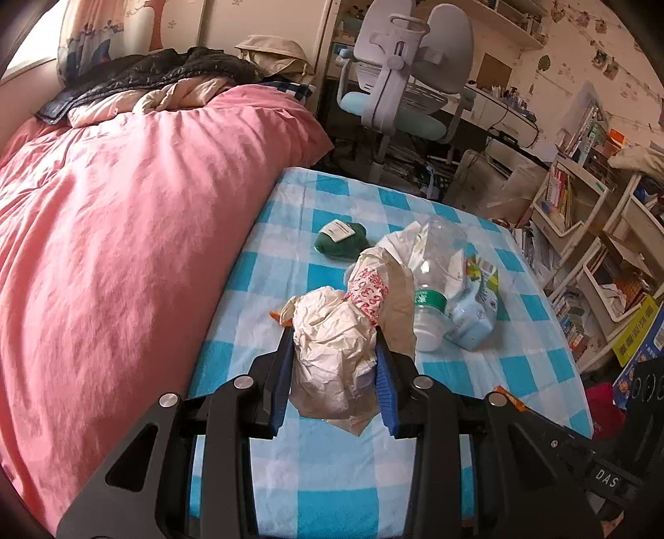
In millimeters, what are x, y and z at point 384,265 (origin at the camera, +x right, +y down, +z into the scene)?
(28, -2, 130)

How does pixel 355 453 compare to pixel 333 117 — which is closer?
pixel 355 453

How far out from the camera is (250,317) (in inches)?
8.35

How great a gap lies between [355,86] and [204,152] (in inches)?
30.61

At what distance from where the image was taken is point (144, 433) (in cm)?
4.7

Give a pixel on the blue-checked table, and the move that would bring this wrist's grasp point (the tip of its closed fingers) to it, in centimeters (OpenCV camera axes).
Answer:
[332, 477], offset (0.2, 10.7, 0.2)

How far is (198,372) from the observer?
0.541 ft

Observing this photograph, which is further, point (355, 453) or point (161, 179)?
point (161, 179)

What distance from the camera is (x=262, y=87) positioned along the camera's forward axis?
60.3 cm

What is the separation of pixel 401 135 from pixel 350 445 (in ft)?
5.736

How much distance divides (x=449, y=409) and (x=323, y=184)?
394 millimetres

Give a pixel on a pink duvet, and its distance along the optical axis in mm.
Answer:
(125, 231), 181 mm

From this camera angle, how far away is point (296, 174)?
0.413 m

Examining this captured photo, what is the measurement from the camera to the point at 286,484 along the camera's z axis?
0.122 metres

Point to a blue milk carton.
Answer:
(473,316)

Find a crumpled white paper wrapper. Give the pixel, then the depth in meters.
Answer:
(332, 364), 0.092 meters

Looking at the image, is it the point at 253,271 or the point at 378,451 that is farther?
the point at 253,271

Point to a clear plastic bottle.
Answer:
[436, 266]

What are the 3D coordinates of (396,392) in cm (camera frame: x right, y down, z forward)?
(2.1, 3.9, 7.3)

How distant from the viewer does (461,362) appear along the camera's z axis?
225 millimetres

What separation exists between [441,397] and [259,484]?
0.455ft

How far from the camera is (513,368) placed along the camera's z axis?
8.87 inches
